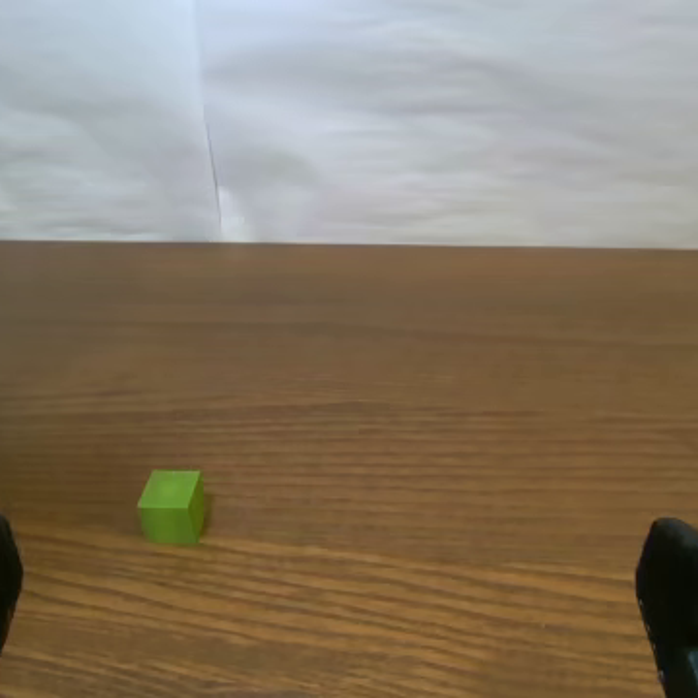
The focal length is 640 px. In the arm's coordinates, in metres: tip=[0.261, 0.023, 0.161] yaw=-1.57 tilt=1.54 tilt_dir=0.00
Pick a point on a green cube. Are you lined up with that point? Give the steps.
Green cube: at (171, 505)
Spot straight below the gripper: below the image
Gap right in the image ≈ -0.089 m
Gap up in the image ≈ 0.168 m
Image right, in the arm's axes = (cos(yaw), sin(yaw)) = (cos(-1.57), sin(-1.57)) = (0.001, -1.000)
Image up, in the arm's axes = (-sin(yaw), cos(yaw)) = (1.000, 0.001)
Move = gap right × image right + gap up × image up = -0.089 × (0.001, -1.000) + 0.168 × (1.000, 0.001) = (0.168, 0.089) m
New position = tip + move = (0.261, 0.023) + (0.168, 0.089) = (0.429, 0.112) m
Length of the move = √(0.168² + 0.089²) = 0.190 m
Lined up (within 0.02 m)? 0.190 ≥ 0.02, so no
